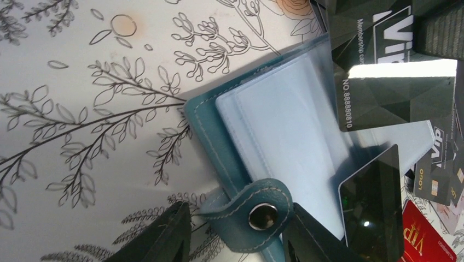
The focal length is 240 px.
If this photo were rotated 180 degrees, which side would the black VIP card at pixel (395, 82) be on, right or left? Left
For a time-of-flight sensor at the lens, would the black VIP card at pixel (395, 82) or the red card at pixel (427, 248) return its echo earlier? Answer the black VIP card at pixel (395, 82) or the red card at pixel (427, 248). The black VIP card
